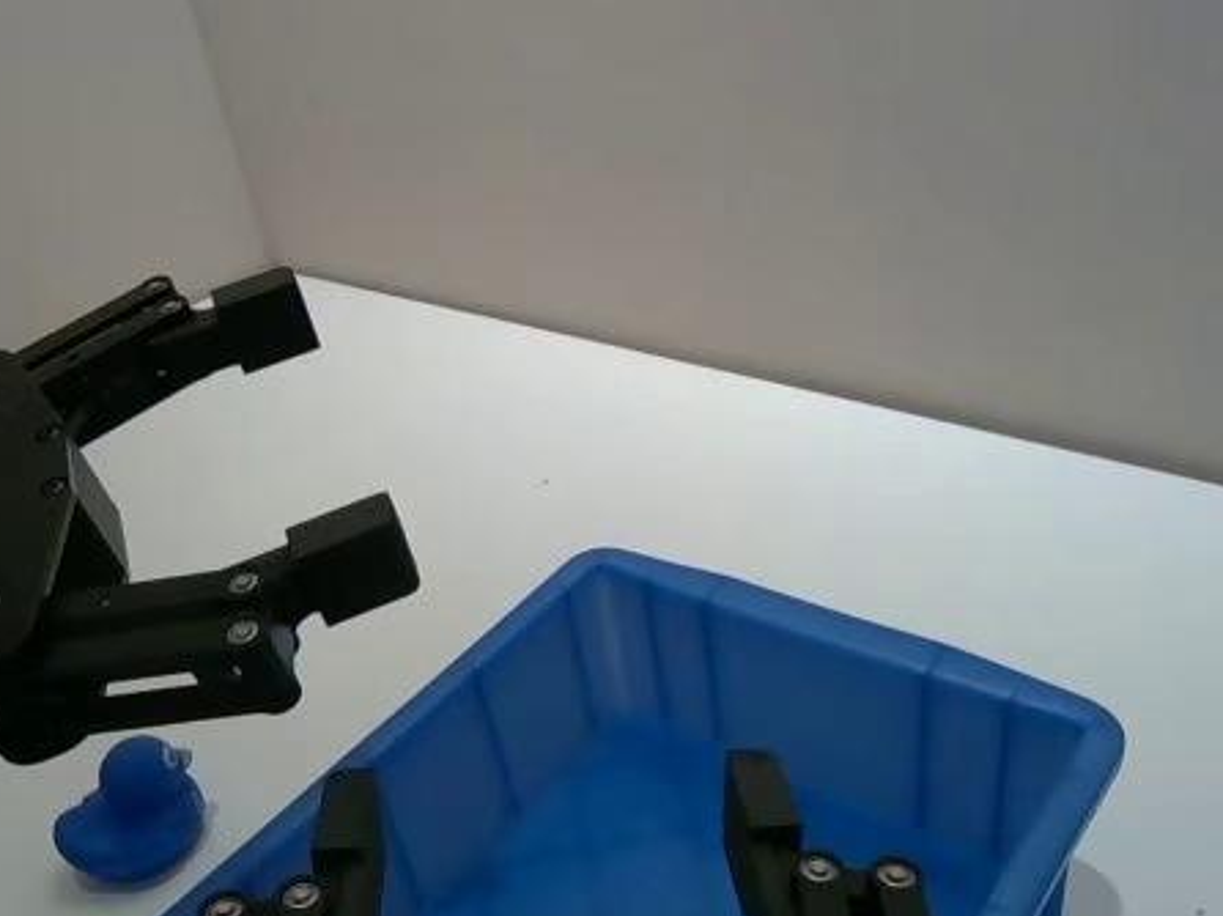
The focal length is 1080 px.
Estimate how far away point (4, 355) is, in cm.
22.0
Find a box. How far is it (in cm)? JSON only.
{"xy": [854, 659], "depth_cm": 31.8}
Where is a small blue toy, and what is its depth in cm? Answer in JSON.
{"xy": [132, 818], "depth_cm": 37.8}
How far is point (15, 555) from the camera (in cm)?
17.8
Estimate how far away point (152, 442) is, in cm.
68.3
